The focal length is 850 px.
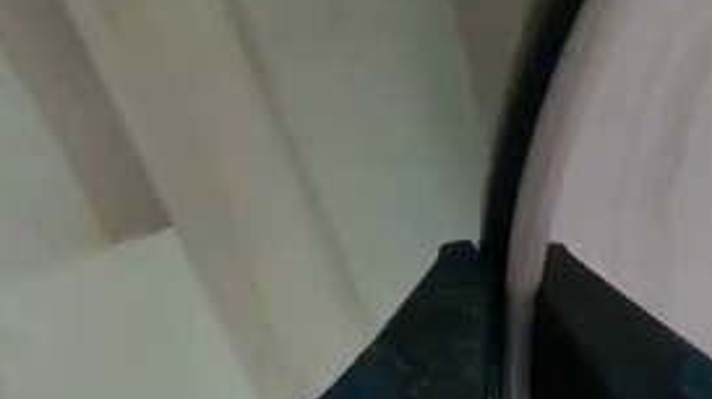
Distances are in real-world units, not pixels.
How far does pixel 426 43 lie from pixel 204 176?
0.049m

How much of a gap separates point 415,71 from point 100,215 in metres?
0.065

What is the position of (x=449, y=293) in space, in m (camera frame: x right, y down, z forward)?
(0.010, 0.010, 0.090)

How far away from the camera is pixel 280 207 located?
0.549 ft

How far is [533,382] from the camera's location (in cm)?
9.5

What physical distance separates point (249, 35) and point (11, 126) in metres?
0.045

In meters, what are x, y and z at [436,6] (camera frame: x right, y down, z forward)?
(0.015, -0.035, 0.152)

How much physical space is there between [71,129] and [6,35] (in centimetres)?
2.0

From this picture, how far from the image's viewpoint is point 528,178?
0.099 meters

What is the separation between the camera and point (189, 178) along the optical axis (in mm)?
163

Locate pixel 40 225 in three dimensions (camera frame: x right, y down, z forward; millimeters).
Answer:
(-59, 4, 165)

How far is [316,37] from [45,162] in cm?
5.4

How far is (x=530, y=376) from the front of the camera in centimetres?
9.7

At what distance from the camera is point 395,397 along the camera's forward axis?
0.068m

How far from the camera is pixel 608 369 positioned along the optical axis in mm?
72

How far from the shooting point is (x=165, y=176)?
162 millimetres

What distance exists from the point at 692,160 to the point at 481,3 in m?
0.049

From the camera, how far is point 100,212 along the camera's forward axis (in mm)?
165
